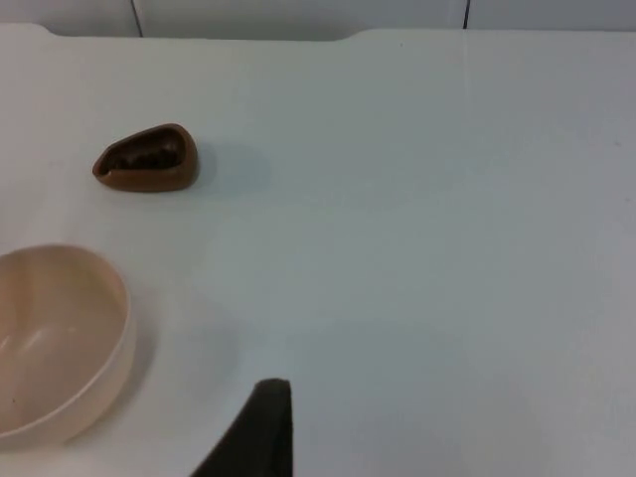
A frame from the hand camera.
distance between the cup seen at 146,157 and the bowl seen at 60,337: 7.6 inches
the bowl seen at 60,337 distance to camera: 18.0 inches
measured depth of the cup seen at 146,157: 22.4 inches
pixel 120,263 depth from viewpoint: 20.0 inches
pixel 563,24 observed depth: 28.3 inches
